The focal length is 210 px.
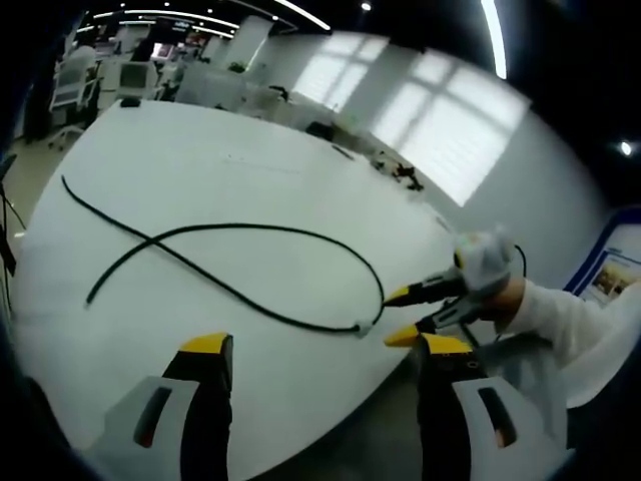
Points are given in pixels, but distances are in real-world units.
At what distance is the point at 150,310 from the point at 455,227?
2.653 m

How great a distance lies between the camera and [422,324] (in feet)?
0.788

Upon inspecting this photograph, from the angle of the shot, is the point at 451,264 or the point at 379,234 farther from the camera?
the point at 451,264

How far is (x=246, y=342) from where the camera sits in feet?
0.686

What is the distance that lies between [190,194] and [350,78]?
11.743ft

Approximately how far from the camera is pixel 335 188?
0.706m

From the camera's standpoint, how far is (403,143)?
2.413 meters

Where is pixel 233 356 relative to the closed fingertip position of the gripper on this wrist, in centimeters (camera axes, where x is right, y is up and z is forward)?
(-9.8, -6.2, 7.3)

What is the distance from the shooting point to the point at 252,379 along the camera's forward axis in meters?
0.180

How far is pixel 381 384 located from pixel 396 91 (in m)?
3.223

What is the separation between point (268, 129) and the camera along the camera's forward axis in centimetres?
90.2

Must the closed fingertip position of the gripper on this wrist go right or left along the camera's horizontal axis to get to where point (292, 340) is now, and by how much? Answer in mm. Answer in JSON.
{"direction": "left", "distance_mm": 41}

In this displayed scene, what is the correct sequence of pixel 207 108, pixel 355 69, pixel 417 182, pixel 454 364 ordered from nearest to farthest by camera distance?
pixel 454 364, pixel 207 108, pixel 417 182, pixel 355 69

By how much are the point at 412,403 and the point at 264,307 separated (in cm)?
26.9

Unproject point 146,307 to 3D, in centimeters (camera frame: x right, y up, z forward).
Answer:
(-19.2, -7.0, 16.4)

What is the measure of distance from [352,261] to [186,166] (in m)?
0.416

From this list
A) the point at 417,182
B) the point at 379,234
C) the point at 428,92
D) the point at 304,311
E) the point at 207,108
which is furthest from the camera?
the point at 428,92

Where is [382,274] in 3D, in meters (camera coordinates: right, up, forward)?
(0.133, -0.070, 0.463)

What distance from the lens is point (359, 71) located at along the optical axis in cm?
255.9

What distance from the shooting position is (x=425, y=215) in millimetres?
1282

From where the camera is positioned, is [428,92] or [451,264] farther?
[428,92]

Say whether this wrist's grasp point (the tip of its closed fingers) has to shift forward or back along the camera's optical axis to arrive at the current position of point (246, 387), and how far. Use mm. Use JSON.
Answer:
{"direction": "forward", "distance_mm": 54}

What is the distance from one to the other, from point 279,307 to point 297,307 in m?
0.028

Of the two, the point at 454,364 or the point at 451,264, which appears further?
the point at 451,264

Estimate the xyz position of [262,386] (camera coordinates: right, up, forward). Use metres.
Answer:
(-0.063, -0.150, 0.179)

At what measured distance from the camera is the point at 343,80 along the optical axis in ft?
9.120

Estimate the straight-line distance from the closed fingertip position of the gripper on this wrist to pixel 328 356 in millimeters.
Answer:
159
